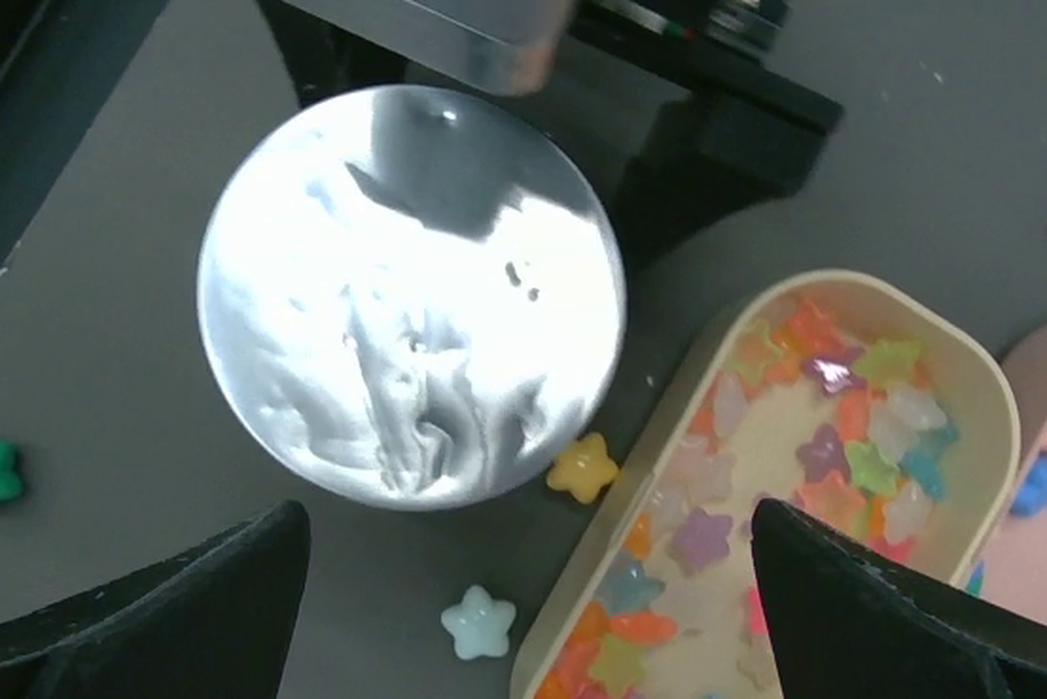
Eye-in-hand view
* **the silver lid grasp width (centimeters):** 8.3
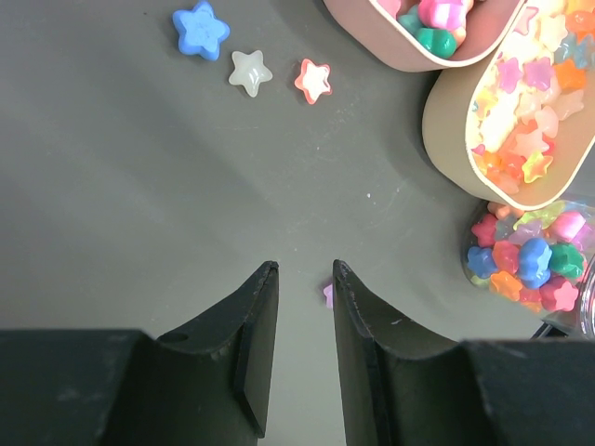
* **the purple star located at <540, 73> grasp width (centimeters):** 1.9
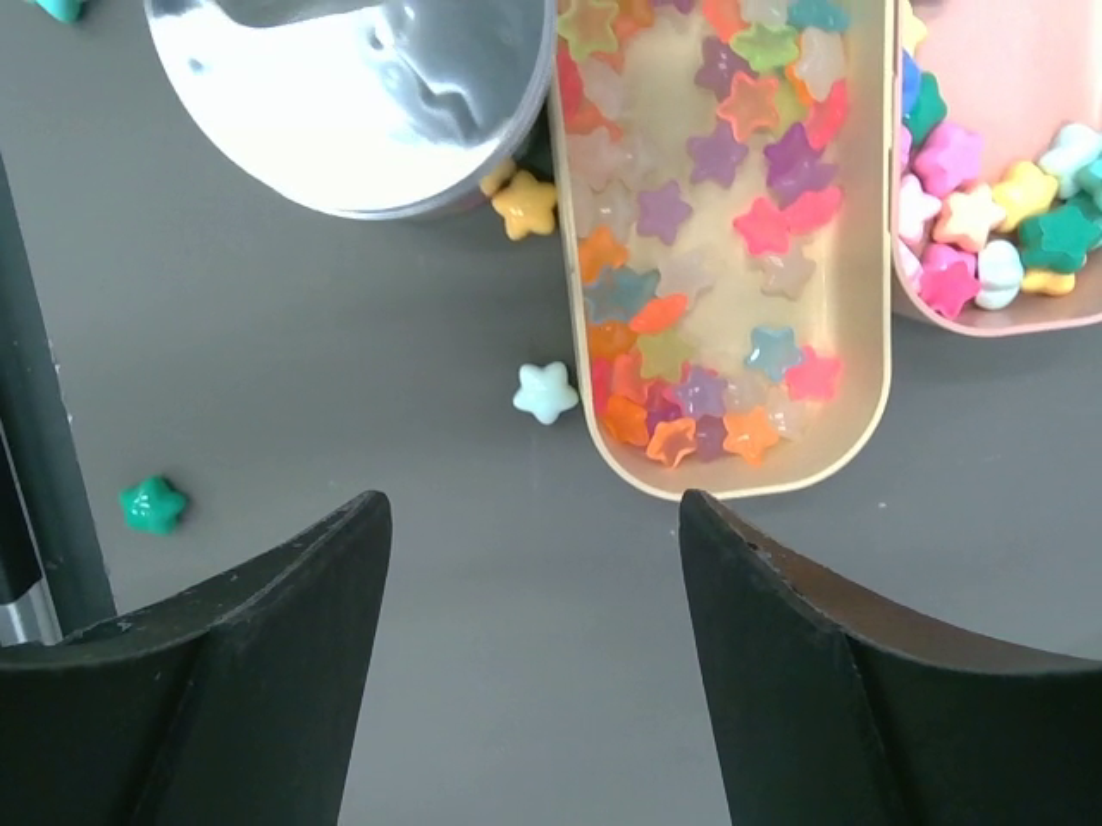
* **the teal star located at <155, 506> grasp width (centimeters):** 2.3
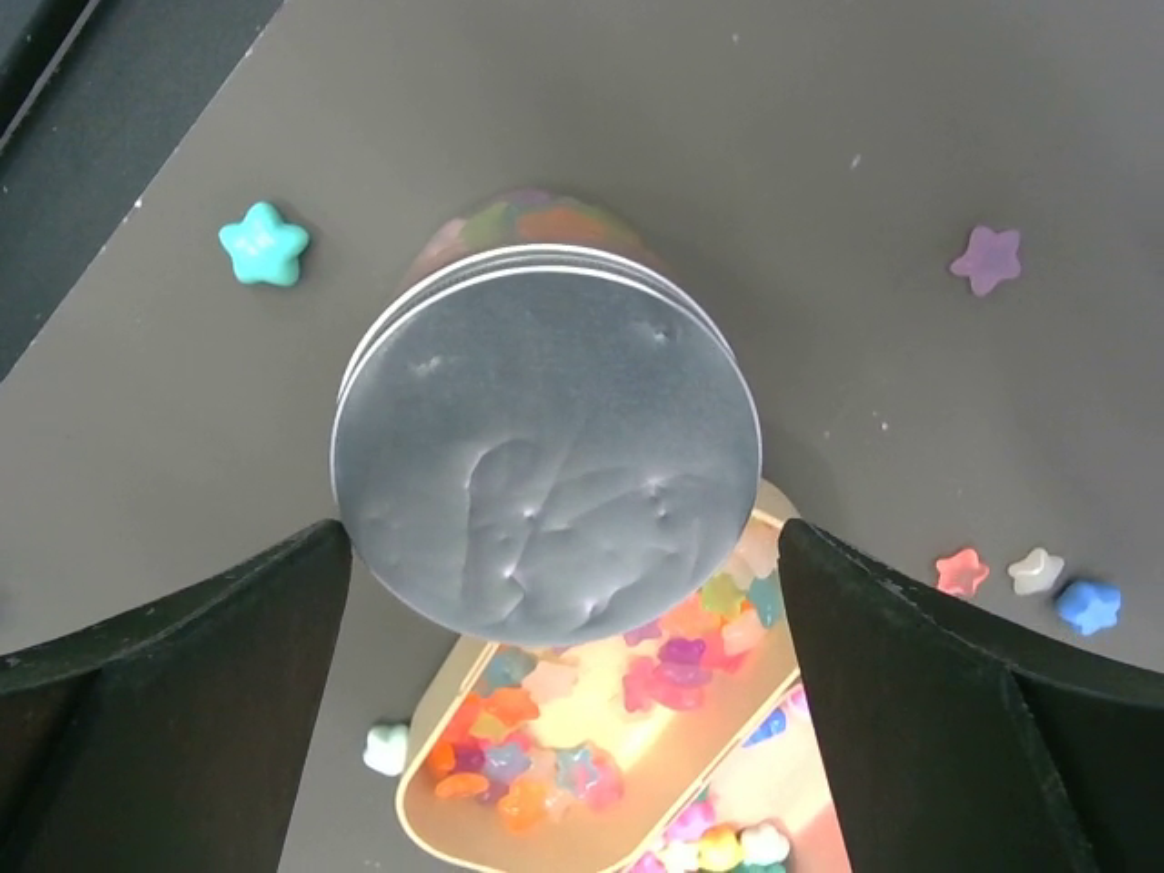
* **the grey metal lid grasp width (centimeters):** 8.3
